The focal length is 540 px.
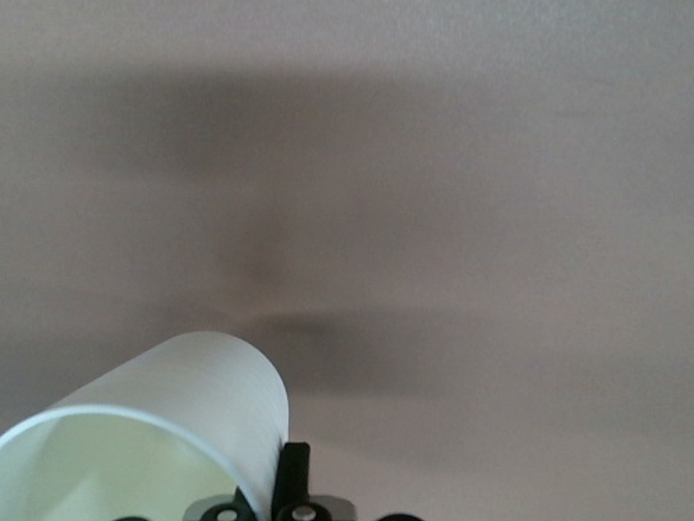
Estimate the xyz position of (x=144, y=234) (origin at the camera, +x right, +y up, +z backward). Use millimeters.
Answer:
(-77, 10, -200)

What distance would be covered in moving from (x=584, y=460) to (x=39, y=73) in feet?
0.846

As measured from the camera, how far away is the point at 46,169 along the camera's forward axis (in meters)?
0.193

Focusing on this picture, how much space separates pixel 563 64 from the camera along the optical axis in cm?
17.5

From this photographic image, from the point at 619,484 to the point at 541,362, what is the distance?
0.071m

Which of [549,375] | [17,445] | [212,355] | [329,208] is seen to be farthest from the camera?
[549,375]

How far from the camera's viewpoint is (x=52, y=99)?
0.603ft

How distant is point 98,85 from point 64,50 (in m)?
0.015

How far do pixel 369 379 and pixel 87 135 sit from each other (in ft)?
0.464

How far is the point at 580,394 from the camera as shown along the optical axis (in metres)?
0.217

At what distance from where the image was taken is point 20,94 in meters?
0.183

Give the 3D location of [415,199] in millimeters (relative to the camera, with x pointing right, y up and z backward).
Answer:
(24, 21, -192)

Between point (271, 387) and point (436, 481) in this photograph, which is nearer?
point (271, 387)

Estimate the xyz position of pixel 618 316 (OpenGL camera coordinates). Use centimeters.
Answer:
(10.0, -2.1, -20.5)

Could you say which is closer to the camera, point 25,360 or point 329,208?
point 329,208

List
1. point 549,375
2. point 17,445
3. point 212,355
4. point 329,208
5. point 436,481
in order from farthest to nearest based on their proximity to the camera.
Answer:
point 436,481 > point 549,375 > point 329,208 > point 212,355 > point 17,445

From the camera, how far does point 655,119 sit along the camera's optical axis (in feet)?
0.591

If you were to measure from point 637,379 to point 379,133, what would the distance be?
0.453 ft

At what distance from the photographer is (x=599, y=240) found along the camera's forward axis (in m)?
0.195

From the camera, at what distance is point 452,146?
0.185m

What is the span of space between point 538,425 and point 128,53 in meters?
0.209

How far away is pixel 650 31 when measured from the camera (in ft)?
0.562

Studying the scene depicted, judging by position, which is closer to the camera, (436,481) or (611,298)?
(611,298)
